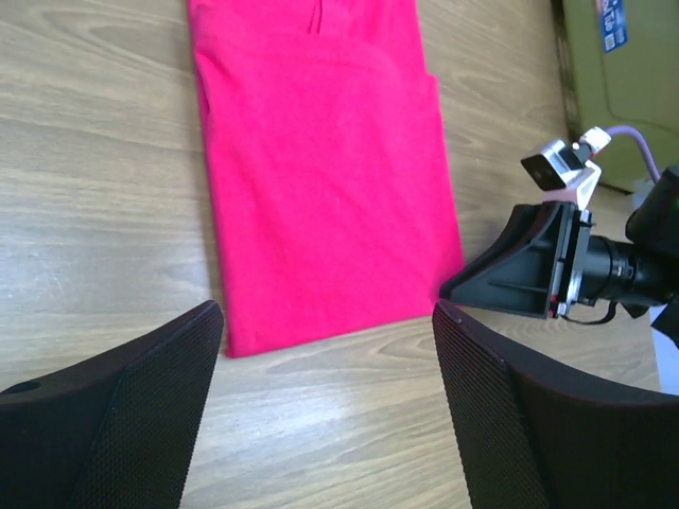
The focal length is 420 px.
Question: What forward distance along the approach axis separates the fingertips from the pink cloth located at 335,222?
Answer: 5.6 in.

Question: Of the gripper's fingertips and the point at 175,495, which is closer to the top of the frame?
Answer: The gripper's fingertips.

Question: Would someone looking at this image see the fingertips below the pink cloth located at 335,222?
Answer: Yes.

